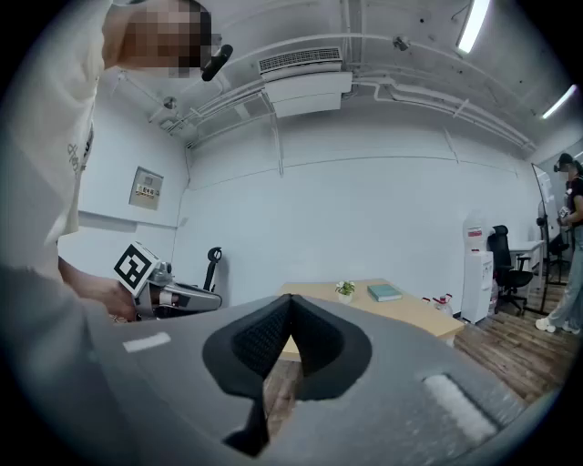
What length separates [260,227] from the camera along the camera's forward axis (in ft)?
5.189

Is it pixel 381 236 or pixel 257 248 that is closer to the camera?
pixel 381 236

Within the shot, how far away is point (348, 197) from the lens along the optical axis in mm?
1398

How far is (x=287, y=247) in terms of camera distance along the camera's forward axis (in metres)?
1.487

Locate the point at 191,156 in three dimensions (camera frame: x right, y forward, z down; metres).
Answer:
(-1.769, 1.957, -1.317)

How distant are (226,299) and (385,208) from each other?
2192 mm

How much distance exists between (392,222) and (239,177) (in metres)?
1.935

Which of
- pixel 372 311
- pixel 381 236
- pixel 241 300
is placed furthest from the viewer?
pixel 241 300

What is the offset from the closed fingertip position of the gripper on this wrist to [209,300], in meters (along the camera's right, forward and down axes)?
(-0.137, 0.101, 0.072)

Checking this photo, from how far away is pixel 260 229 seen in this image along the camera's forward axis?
157.8cm

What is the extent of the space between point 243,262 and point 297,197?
999mm

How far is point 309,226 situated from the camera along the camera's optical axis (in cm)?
145.9

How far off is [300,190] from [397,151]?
1.329 meters

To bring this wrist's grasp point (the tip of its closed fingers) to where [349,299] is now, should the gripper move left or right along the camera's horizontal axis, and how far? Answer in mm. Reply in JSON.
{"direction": "right", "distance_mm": 360}

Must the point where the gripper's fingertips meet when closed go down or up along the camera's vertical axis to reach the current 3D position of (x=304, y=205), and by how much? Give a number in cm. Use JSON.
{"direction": "up", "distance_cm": 32.8}

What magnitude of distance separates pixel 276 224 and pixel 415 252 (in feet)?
5.150

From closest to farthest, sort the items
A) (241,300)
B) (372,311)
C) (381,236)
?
(372,311) < (381,236) < (241,300)

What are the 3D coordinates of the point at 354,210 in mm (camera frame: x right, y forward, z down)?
(664, 1369, -206)

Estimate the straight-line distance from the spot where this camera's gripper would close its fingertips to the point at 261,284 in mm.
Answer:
1547

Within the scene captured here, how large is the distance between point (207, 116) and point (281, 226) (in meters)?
1.915

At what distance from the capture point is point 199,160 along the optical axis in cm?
196.7

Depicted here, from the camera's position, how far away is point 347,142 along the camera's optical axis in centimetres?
146.5

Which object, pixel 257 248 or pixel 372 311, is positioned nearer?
pixel 372 311

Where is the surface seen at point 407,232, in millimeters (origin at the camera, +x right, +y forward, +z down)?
(1233, 1214, 25)

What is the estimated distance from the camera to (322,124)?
156.6 cm

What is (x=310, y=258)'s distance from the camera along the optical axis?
1.420 m

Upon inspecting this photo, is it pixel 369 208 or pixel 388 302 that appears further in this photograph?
pixel 369 208
